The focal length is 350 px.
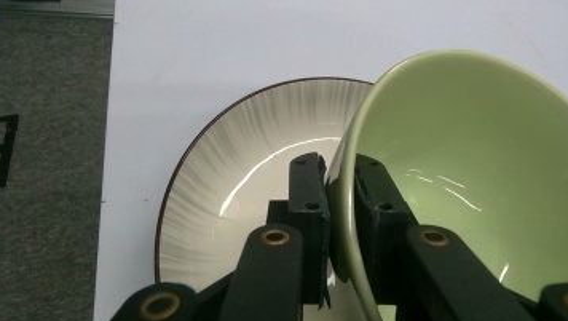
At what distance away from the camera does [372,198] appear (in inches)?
3.12

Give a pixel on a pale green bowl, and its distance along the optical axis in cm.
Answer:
[479, 179], 13.8 cm

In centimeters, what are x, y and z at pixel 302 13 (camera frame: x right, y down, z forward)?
(1.5, -11.5, 27.1)

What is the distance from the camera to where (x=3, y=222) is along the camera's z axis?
73.7 centimetres

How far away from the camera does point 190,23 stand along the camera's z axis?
0.785 feet

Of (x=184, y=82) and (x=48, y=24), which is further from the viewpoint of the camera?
(x=48, y=24)

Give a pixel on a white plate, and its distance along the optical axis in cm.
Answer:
[232,170], 17.0 cm

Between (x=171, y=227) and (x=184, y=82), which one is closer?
(x=171, y=227)

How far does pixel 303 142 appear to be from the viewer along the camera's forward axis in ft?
0.633

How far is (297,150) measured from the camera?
19.2 centimetres

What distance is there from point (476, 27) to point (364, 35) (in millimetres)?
127

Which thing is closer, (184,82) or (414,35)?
(184,82)

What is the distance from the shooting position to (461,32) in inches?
12.07

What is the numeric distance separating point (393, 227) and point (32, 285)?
2.738 feet

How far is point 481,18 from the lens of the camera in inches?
12.88

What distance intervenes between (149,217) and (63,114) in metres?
0.890

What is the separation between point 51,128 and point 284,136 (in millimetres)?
885

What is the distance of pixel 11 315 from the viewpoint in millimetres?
661

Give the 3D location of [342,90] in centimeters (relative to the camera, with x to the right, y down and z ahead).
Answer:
(3.3, -3.9, 19.2)
